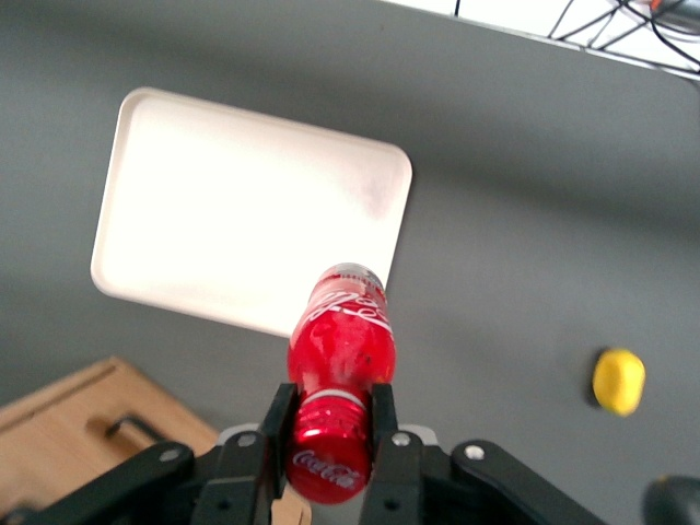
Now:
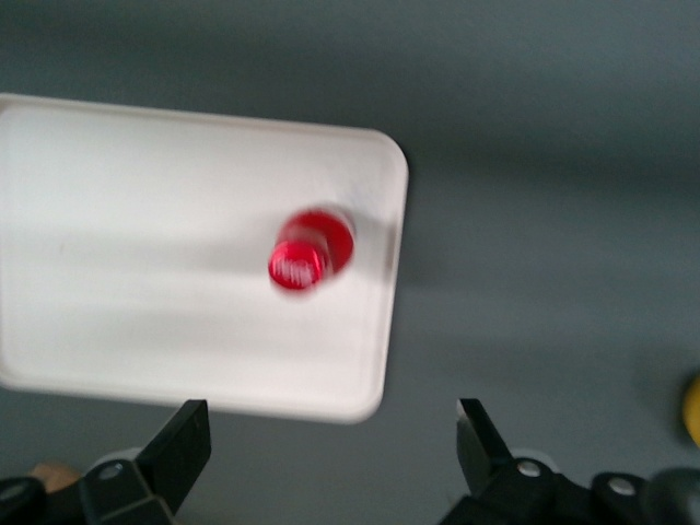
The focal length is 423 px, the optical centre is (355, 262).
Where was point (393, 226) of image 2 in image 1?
[397, 215]
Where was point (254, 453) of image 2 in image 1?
[272, 370]
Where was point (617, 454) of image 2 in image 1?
[542, 407]
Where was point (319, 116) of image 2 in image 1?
[357, 132]
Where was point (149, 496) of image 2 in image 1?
on the gripper
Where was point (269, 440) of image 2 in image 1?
[285, 361]
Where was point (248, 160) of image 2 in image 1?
[304, 154]
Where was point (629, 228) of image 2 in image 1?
[562, 237]
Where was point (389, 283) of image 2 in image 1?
[390, 254]
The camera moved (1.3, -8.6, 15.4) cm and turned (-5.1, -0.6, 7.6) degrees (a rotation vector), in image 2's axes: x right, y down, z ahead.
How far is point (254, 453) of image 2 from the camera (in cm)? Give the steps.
Match in image 1: (272, 370)
Lens distortion: small
With the camera's turn undone = (272, 370) rotated by (5.1, 0.6, -7.6) degrees = (290, 340)
Shift in y = 340 - 453 = -113 px
Pixels from centre = 340 - 262 = 78 px
Depth = (focal length * move down - pixels from centre * move ahead) / shift = (423 * (-8.6) - 78 * 15.4) / (-113) = (-3637.8 - 1201.2) / (-113) = -4839 / (-113) = 42.8 cm
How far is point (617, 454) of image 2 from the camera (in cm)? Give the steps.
Match in image 1: (542, 407)
Lens distortion: small
With the camera's turn undone = (542, 407) rotated by (5.1, 0.6, -7.6) degrees = (558, 341)
Shift in y = 341 - 454 = -113 px
Pixels from centre = 341 - 262 = 79 px
Depth = (focal length * move down - pixels from centre * move ahead) / shift = (423 * (-8.6) - 79 * 15.4) / (-113) = (-3637.8 - 1216.6) / (-113) = -4854.4 / (-113) = 43.0 cm
